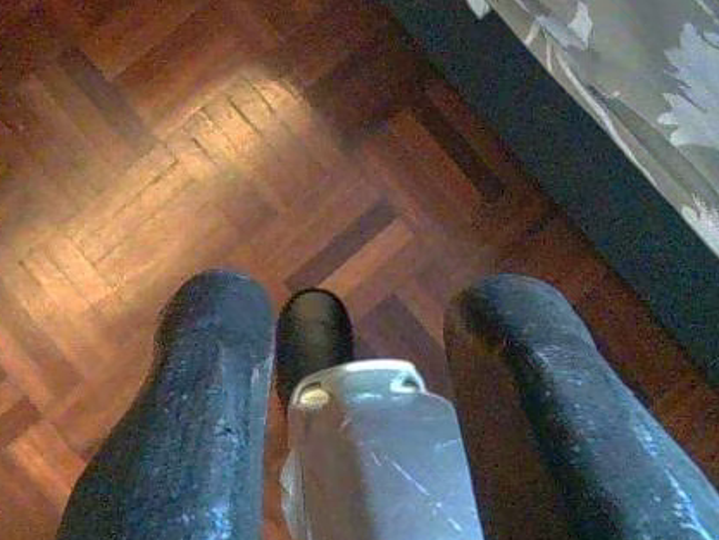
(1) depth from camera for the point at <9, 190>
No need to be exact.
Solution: About 64 centimeters.
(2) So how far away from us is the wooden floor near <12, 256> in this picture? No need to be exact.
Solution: About 64 centimeters.
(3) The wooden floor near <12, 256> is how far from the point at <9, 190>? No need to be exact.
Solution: About 6 centimeters.
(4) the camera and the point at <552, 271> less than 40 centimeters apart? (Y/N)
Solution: N.
